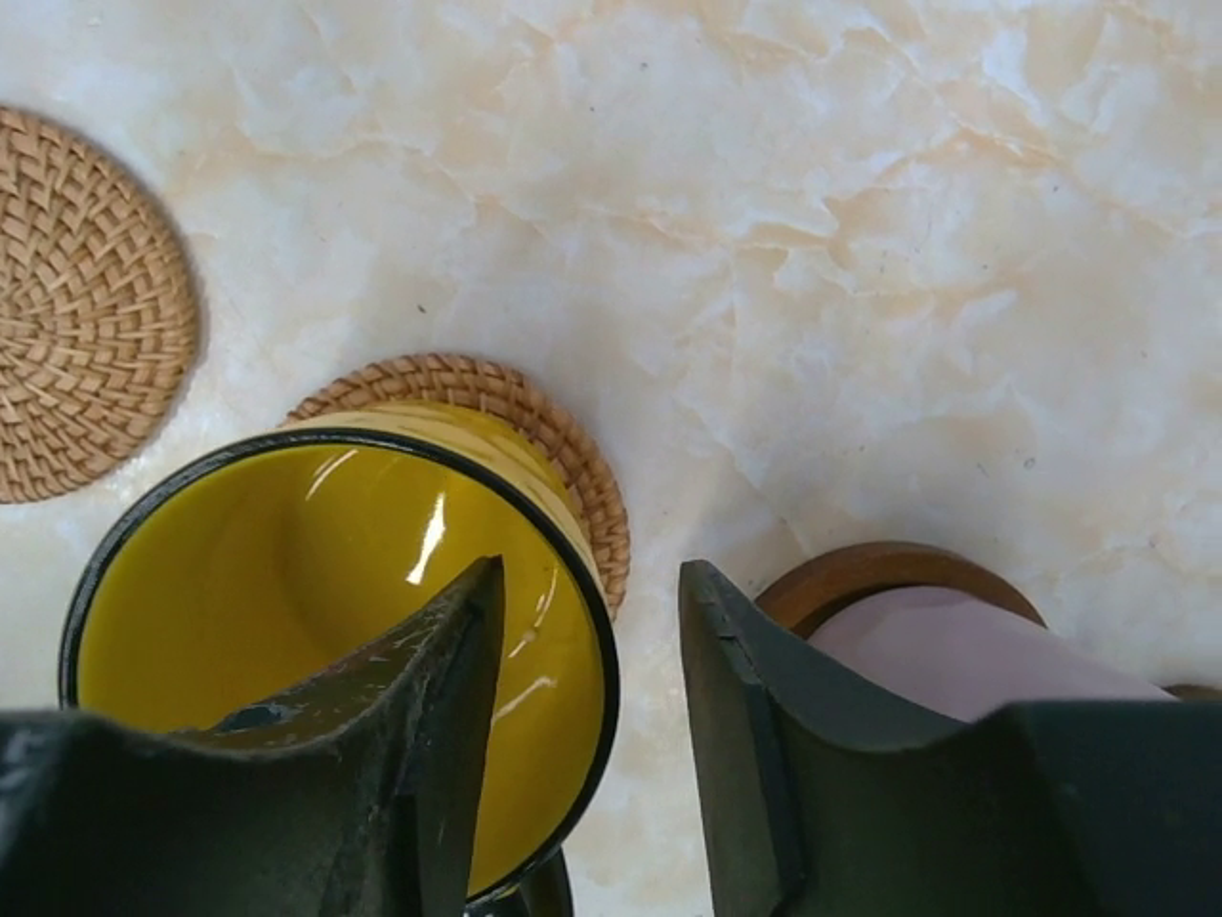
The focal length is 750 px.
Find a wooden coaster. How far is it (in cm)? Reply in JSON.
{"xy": [96, 277], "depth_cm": 18.8}
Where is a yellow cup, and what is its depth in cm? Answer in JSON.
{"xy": [294, 543], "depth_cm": 17.9}
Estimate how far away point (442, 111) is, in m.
0.191
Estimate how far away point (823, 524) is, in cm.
21.9
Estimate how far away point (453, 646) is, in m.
0.102
